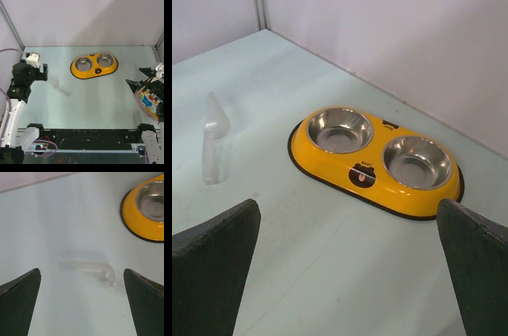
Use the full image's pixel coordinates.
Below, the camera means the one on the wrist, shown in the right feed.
Please tell me the depth of point (490, 23) as seen from the camera.
Answer:
roughly 55.9 centimetres
how far is point (499, 230) from the scoop located at (214, 136) in real life
Answer:
roughly 64.8 centimetres
Need depth of point (310, 307) from the camera.
Answer:
roughly 44.2 centimetres
What distance separates point (343, 304) from the camera?
Answer:
roughly 44.7 centimetres
Between point (499, 230) and the scoop located at (214, 136), which is nearer the lens?
Answer:
point (499, 230)
If you measured from the camera, would point (267, 246) or point (466, 248) be closer?
Answer:
point (466, 248)
